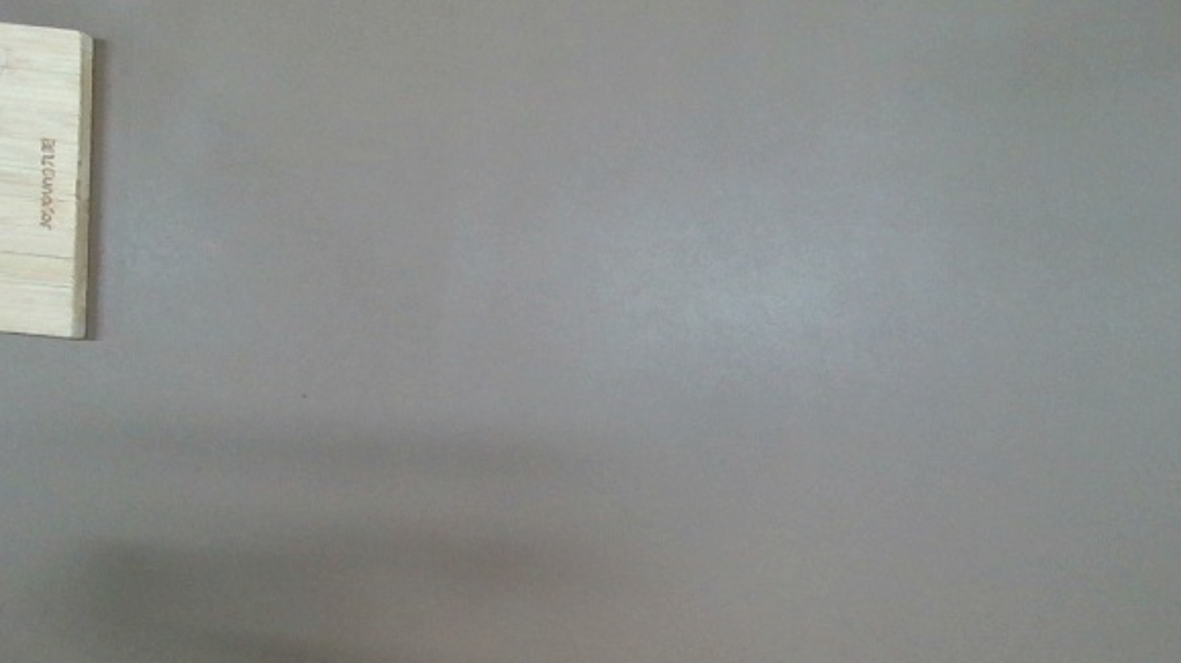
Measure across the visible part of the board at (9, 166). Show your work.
True size ~ 23.5 cm
Opposite edges: (6, 332), (13, 26)
Size in the image = sqrt((13 - 6)**2 + (332 - 26)**2) = 306 px
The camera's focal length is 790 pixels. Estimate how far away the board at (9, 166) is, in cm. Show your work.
Distance from the camera = focal length * true size / size in the image = 790 * 23.5 / 306 = 60.7 cm
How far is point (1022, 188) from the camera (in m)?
0.618
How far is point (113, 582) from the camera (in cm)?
67.1
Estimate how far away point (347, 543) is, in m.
0.662
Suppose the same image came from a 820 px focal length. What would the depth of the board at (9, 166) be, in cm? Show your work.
Distance from the camera = focal length * true size / size in the image = 820 * 23.5 / 306 = 63.0 cm
